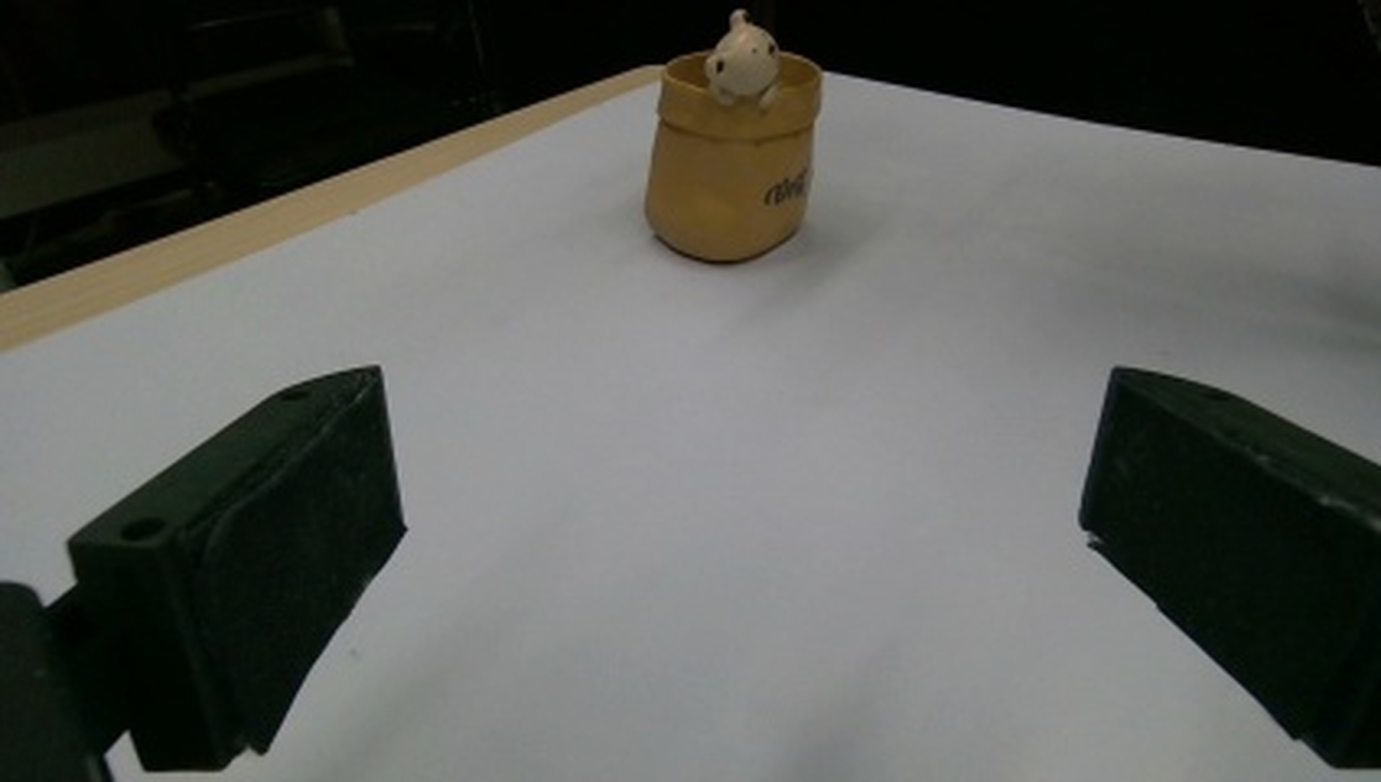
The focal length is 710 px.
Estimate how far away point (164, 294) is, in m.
0.315
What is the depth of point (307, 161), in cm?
102.3
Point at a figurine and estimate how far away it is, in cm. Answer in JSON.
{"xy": [740, 57], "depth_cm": 27.5}
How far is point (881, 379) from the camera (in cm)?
27.3
